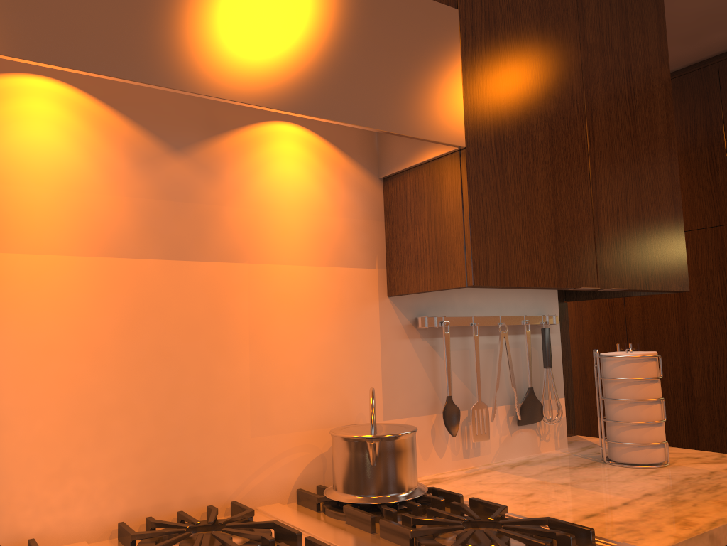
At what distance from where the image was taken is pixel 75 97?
122 centimetres

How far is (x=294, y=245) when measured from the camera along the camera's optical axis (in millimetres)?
1461

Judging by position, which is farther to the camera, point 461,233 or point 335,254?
point 335,254

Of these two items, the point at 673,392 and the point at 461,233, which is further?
the point at 673,392

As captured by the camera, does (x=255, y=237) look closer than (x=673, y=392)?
Yes

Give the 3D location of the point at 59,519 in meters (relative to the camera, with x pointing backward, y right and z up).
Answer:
(-1.13, -0.54, -0.44)

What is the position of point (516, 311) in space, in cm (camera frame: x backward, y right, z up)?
(-187, 45, -11)

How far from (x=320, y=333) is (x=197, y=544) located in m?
0.57

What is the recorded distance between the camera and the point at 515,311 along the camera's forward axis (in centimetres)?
186

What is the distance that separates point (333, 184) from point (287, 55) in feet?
1.45

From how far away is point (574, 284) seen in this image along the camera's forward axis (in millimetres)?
1548

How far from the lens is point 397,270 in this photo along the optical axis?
157cm

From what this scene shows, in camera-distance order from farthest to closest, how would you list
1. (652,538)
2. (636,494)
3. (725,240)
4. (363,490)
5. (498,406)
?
(725,240), (498,406), (636,494), (363,490), (652,538)

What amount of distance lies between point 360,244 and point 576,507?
758 mm

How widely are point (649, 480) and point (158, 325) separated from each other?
45.9 inches

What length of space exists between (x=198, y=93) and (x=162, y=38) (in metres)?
0.10

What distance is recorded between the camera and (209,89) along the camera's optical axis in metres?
1.05

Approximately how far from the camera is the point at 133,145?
1.27m

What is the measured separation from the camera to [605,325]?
351 centimetres

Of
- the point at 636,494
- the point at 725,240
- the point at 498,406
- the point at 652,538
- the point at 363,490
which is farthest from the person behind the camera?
the point at 725,240

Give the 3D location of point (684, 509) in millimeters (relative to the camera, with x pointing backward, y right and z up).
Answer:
(-1234, 630, -463)

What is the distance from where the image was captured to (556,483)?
1.49 meters

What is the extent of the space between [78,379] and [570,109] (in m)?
1.31
